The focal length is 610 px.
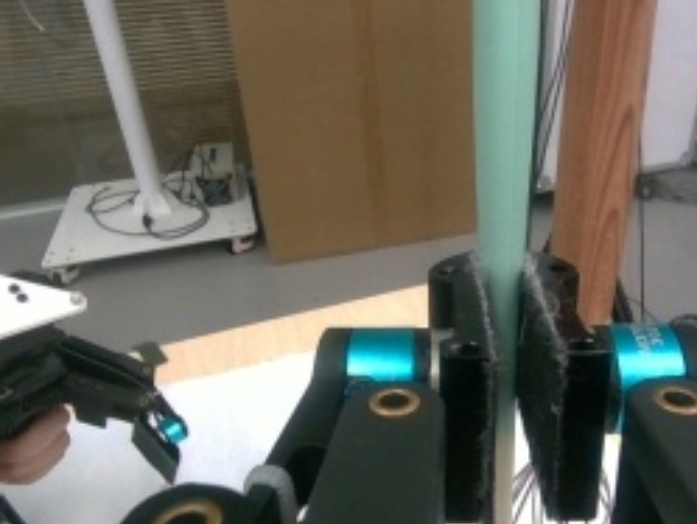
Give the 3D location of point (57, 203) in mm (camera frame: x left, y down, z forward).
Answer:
(1139, -230, 2610)

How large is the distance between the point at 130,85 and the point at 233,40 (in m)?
0.52

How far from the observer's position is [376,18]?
5.809 feet

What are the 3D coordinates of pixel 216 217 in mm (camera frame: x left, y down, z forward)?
(450, -155, 2230)

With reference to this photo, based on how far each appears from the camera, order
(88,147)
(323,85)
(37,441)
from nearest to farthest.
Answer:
(37,441), (323,85), (88,147)

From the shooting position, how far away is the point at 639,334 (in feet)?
0.26

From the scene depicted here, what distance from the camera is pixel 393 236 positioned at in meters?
2.13

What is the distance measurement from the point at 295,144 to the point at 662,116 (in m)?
1.44

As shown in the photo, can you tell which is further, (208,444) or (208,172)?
(208,172)

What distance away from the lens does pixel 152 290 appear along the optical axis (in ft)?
6.58

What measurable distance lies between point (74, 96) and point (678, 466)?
2.67m

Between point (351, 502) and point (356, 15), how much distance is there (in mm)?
1847

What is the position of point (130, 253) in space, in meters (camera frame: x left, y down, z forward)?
(0.685, -0.025, 2.065)

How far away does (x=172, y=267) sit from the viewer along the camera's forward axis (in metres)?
2.12

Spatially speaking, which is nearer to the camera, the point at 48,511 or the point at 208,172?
the point at 48,511

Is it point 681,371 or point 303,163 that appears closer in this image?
point 681,371

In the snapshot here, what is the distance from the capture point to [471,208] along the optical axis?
214.7cm

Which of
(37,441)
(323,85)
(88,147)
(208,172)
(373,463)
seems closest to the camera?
(373,463)

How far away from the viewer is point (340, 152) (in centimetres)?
194.9

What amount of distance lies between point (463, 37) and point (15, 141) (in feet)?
5.61

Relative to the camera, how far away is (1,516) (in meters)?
0.32

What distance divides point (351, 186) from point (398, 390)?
1955 millimetres

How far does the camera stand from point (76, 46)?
7.743ft
